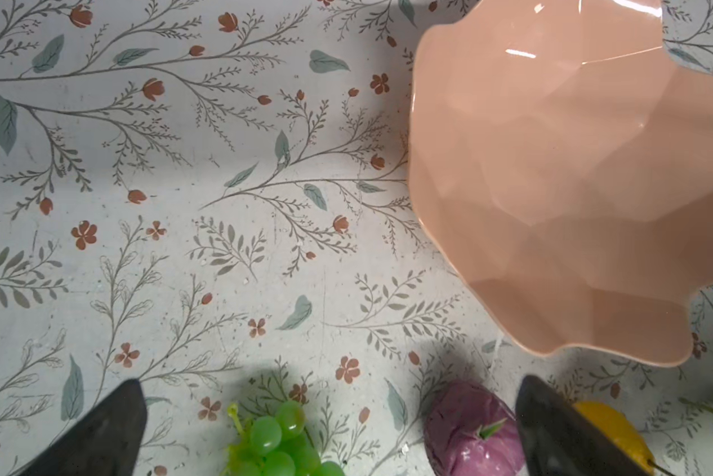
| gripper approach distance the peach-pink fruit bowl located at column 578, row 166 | 8.5 in |
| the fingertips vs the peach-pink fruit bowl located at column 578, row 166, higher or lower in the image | Lower |
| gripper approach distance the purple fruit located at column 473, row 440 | 2.7 in |
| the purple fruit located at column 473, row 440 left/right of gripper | Right |
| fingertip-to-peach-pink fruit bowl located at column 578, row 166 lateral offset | 8.0 in to the right |
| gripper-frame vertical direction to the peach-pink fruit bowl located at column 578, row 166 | Down |
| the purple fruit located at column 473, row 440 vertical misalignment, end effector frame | 5.2 in down |
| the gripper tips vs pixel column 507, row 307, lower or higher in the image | Lower |
